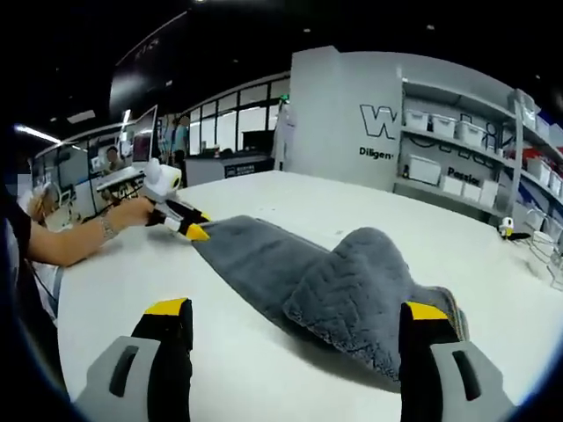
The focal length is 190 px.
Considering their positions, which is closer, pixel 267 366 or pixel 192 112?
pixel 267 366

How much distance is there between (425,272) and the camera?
0.913ft

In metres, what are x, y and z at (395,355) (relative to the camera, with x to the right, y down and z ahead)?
(0.101, 0.133, 0.124)

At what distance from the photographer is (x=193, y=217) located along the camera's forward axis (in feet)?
1.211

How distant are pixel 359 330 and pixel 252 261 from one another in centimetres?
20.1

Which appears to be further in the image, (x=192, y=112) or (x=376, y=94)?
(x=192, y=112)

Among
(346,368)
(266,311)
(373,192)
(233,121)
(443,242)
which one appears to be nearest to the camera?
(346,368)

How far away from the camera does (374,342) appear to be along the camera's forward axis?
4.98 inches

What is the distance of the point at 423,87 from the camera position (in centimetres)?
123.0

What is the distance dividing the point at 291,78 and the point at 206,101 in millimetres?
3486

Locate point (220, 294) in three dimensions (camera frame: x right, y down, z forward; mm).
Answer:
(-100, 105, 233)

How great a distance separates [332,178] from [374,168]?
2.183ft

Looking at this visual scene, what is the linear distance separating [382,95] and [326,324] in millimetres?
2807

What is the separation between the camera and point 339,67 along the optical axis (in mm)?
1994

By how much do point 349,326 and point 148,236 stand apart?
45.0 centimetres

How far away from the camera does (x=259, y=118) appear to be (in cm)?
374.3

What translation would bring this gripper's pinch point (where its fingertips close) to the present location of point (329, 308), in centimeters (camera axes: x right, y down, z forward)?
(2.4, 2.7, 2.9)

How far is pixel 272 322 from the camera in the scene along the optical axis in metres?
0.198

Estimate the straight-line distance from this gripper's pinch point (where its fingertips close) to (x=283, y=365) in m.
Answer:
0.095

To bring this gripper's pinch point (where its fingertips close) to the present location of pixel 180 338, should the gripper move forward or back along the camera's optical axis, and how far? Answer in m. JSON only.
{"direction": "back", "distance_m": 0.062}

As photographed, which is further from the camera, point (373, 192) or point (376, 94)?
point (376, 94)

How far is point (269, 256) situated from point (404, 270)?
21.1 cm

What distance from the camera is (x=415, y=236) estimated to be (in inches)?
16.48

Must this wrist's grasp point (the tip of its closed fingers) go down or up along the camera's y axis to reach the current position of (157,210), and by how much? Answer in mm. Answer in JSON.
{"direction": "up", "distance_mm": 73}

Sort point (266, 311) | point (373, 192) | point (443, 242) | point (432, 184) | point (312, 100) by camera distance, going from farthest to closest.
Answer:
point (312, 100) → point (432, 184) → point (373, 192) → point (443, 242) → point (266, 311)

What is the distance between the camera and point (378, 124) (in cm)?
211.5

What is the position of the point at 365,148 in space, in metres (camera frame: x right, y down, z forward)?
(1.035, -1.002, 2.339)
